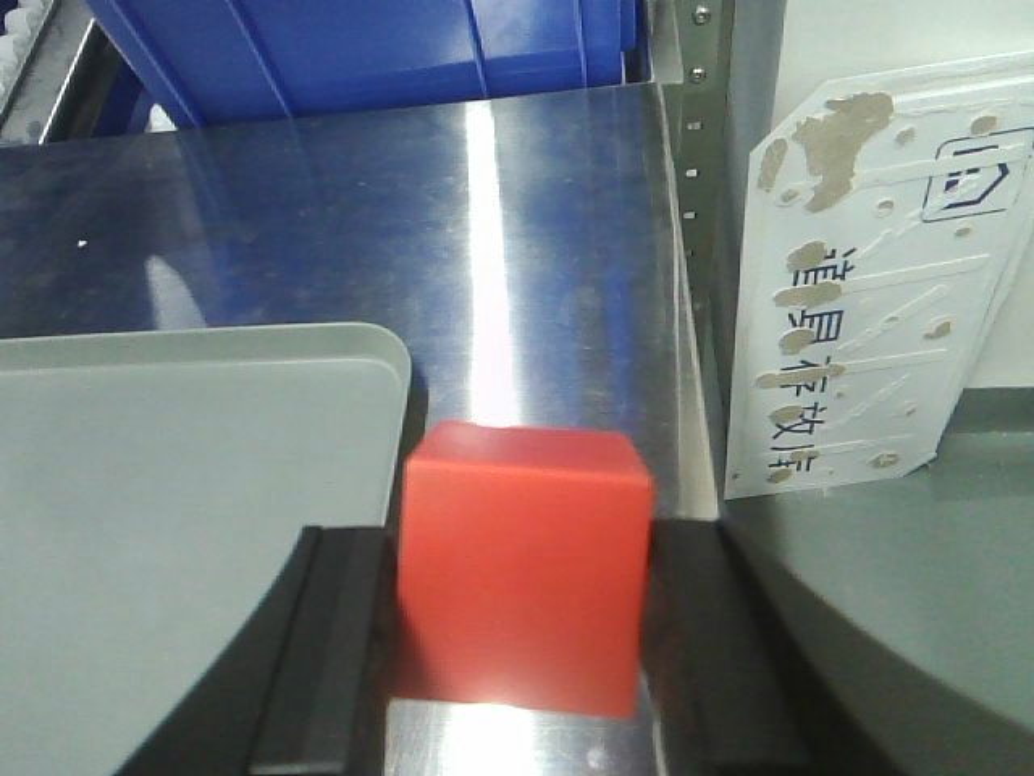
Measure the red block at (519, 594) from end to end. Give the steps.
True size ≈ 3.9 cm
Edge pixels: (510, 704), (534, 428)
Size in pixels = √((534 - 510)² + (704 - 428)²) = 277 px
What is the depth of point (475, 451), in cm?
10.8
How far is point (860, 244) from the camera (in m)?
0.837
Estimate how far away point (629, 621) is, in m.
0.103
